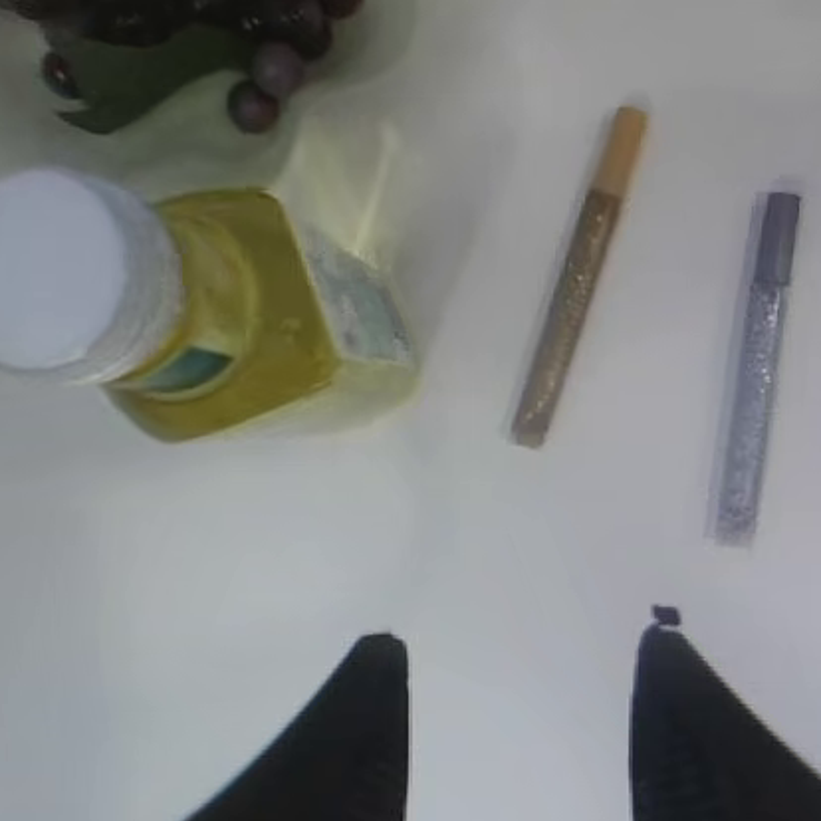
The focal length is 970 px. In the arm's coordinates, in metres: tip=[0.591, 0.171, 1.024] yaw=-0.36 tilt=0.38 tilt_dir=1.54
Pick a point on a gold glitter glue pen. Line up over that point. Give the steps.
Gold glitter glue pen: at (603, 203)
Where the gripper would land: (592, 519)
Error right in the image ≈ 0.002 m
Error up in the image ≈ 0.118 m
Image right, in the arm's axes = (cos(yaw), sin(yaw)) = (cos(-0.36), sin(-0.36)) = (0.936, -0.352)
Image up, in the arm's axes = (-sin(yaw), cos(yaw)) = (0.352, 0.936)
Move = error right · image right + error up · image up = 0.002 · (0.936, -0.352) + 0.118 · (0.352, 0.936) = (0.043, 0.110) m
Target = tip + move = (0.591, 0.171) + (0.043, 0.110) = (0.634, 0.281) m
Distance to move = √(0.043² + 0.110²) = 0.118 m
Lined up before the move (within 0.02 m)? 0.118 ≥ 0.02, so no
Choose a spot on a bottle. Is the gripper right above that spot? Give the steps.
Bottle: at (215, 316)
Where the gripper would land: (592, 519)
Error right in the image ≈ -0.076 m
Error up in the image ≈ 0.058 m
Image right, in the arm's axes = (cos(yaw), sin(yaw)) = (cos(-0.36), sin(-0.36)) = (0.936, -0.352)
Image up, in the arm's axes = (-sin(yaw), cos(yaw)) = (0.352, 0.936)
Move = error right · image right + error up · image up = -0.076 · (0.936, -0.352) + 0.058 · (0.352, 0.936) = (-0.051, 0.081) m
Target = tip + move = (0.591, 0.171) + (-0.051, 0.081) = (0.540, 0.252) m
Distance to move = √((-0.051)² + 0.081²) = 0.096 m
Lined up (within 0.02 m)? 0.096 ≥ 0.02, so no
